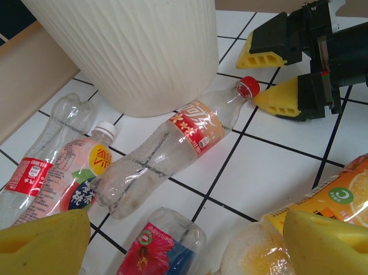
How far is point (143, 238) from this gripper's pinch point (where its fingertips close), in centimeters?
13.0

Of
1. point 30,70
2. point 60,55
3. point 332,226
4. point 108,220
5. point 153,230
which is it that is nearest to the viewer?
point 332,226

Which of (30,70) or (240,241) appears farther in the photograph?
(30,70)

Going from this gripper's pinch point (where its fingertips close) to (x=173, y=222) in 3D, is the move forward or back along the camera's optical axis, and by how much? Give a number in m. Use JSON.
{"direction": "forward", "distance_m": 0.126}

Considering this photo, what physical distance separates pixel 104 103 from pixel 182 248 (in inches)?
12.04

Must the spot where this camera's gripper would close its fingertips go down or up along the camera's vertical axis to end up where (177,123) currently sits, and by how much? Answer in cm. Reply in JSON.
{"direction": "up", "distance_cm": 5.2}

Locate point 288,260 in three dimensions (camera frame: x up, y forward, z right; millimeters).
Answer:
(-90, 166, 78)

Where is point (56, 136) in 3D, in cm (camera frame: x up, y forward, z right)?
(0.4, 35.1, -19.6)

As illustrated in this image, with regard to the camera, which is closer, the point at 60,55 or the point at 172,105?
the point at 172,105

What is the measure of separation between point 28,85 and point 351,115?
0.573 m

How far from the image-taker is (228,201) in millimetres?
258

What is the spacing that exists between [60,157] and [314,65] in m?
0.308

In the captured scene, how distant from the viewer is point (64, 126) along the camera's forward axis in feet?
1.182

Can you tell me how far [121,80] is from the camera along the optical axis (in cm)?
30.2

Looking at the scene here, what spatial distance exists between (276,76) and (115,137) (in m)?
0.270

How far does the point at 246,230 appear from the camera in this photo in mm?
201

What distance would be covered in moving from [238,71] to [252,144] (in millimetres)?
147

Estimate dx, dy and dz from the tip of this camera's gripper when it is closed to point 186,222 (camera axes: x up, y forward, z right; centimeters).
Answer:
(-4.9, 13.2, 0.2)

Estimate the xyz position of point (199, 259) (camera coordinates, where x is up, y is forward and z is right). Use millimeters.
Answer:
(-119, 221, 16)

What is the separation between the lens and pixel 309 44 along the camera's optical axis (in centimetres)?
22.5

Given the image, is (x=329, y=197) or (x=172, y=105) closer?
(x=329, y=197)

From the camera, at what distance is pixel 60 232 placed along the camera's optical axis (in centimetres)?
7.4

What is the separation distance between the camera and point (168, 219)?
22.0 centimetres

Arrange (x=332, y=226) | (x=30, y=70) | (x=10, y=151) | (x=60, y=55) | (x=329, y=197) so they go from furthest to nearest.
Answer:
(x=60, y=55), (x=30, y=70), (x=10, y=151), (x=329, y=197), (x=332, y=226)

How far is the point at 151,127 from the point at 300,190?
0.222 meters

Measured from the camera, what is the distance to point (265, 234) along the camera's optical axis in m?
0.184

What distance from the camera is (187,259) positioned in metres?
0.202
